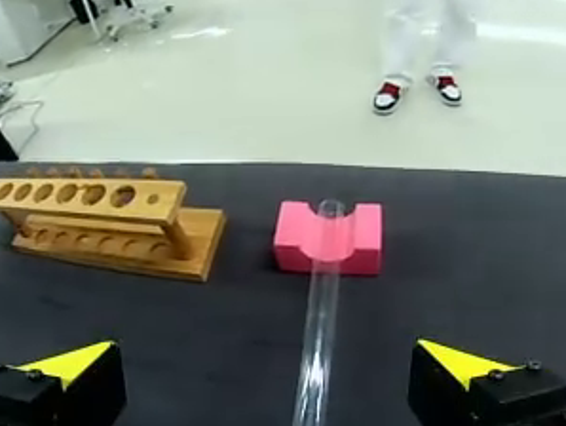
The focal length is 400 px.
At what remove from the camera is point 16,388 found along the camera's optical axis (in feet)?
0.230

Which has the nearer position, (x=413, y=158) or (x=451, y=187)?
(x=451, y=187)

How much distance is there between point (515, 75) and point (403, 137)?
2.756 feet

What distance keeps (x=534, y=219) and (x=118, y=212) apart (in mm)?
350

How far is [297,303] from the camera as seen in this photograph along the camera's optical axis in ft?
0.996

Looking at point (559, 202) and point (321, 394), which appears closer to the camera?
point (321, 394)

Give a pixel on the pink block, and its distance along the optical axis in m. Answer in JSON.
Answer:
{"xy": [327, 236], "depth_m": 0.311}

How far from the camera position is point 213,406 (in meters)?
0.259

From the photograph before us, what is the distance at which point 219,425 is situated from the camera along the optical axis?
0.819ft

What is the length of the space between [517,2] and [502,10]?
0.919 ft

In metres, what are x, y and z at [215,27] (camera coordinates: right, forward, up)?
(-0.459, 2.516, 1.267)

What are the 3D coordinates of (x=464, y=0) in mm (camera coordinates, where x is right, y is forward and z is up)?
(739, 1346, 856)

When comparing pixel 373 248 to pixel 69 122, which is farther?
pixel 69 122

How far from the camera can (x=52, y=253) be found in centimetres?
36.1

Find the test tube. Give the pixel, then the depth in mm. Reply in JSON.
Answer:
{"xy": [312, 354], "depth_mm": 272}

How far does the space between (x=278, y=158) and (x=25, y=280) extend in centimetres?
127.6

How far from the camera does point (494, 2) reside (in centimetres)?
231.4

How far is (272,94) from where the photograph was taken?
1.872 m

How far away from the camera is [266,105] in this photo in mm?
1818
